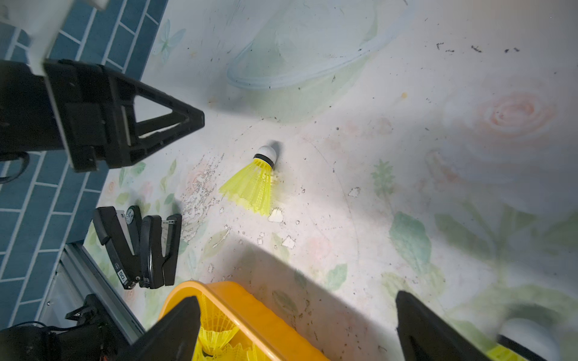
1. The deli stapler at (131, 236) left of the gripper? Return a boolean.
True
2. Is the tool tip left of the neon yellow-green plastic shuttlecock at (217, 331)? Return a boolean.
False
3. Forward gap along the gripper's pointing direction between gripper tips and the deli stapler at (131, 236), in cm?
23.9 cm.
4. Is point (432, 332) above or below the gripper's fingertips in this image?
Below.
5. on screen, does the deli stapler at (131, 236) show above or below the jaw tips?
Above.
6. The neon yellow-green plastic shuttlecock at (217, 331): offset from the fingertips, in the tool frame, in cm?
Left 7.7 cm / down 13.1 cm / forward 6.2 cm.
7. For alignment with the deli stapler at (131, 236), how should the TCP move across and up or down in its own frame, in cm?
Left 30.5 cm / down 16.1 cm.
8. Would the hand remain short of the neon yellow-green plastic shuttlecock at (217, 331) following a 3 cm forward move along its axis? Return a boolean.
True
